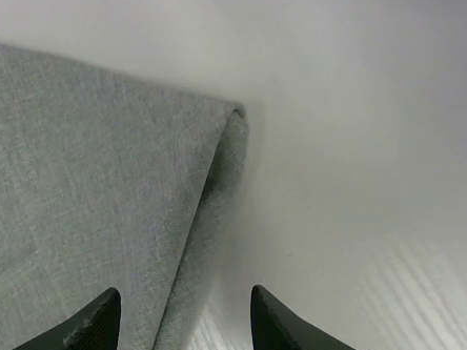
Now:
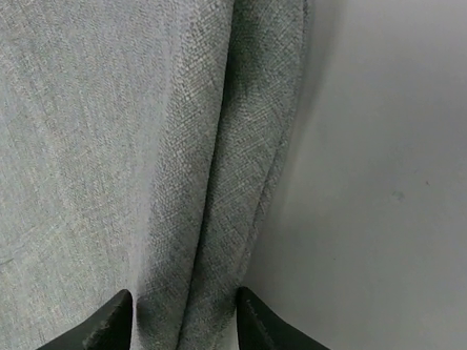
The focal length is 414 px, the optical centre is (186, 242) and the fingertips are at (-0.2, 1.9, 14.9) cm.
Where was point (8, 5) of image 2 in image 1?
[8, 95]
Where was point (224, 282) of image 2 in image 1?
[191, 304]
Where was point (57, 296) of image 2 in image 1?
[14, 331]
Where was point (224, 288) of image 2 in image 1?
[192, 309]
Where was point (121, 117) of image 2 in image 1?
[108, 191]
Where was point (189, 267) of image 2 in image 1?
[168, 292]
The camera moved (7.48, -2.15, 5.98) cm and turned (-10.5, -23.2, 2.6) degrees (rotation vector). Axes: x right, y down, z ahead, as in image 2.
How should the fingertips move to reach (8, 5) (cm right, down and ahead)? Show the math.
Match in image 1: (8, 95)
Lens distortion: small
With the camera's turn undone = (8, 95) rotated by (10.5, 23.2, -2.6) degrees = (171, 25)
Shift in x = 171 - 8 = 163 px
Pixels from centre = 171 - 186 = -15 px
Depth = (focal length * move right - pixels from centre * move ahead) / shift = (414 * 7.48 - (-15) * 5.98) / 163 = (3096.72 - (-89.7)) / 163 = 3186.42 / 163 = 19.5 cm
Right of the camera ≈ -8.6 cm
Down from the camera ≈ -11.3 cm
From the fingertips = (right, down, depth) - fingertips = (-8.6, -11.3, 19.5) - (-0.2, 1.9, 14.9) = (-8.4, -13.2, 4.6) cm
Would closing now pinch that exact spot? no
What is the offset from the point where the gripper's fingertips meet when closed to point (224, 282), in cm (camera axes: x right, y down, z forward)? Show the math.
Match in image 1: (191, 304)
Lens distortion: small
With the camera's turn undone = (191, 304) rotated by (10.5, 23.2, -2.6) degrees = (370, 224)
Shift in x = 370 - 224 = 146 px
Pixels from centre = 370 - 186 = 184 px
Depth = (focal length * move right - pixels from centre * move ahead) / shift = (414 * 7.48 - 184 * 5.98) / 146 = (3096.72 - 1100.32) / 146 = 1996.4 / 146 = 13.7 cm
Right of the camera = (x - centre x) * depth / focal length = (224 - 186) * 13.7 / 414 = 1.3 cm
Down from the camera = (y - centre y) * depth / focal length = (282 - 242) * 13.7 / 414 = 1.3 cm
From the fingertips = (right, down, depth) - fingertips = (1.3, 1.3, 13.7) - (-0.2, 1.9, 14.9) = (1.5, -0.6, -1.2) cm
Would closing now pinch that exact spot? maybe
